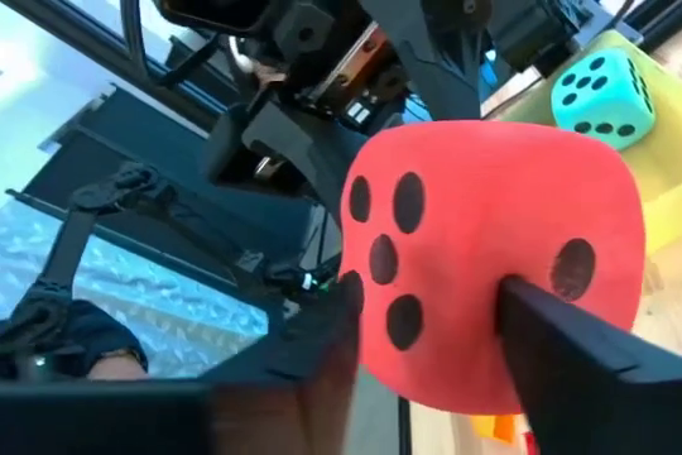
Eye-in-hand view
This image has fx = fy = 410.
Would the lens need a shorter focus distance for the yellow block @ column 495, row 427 than for the red die @ column 484, row 201?
Answer:
no
Should the camera swing right or left to bring the yellow block @ column 495, row 427 toward the centre of the view?
Answer:
right
Could a small leftward step, from the camera's view, help line the gripper up with the yellow block @ column 495, row 427?
Answer:
no
After mirroring the image left-to-right, which would appear higher, the yellow block @ column 495, row 427 or the red die @ column 484, row 201?
Answer:
the red die
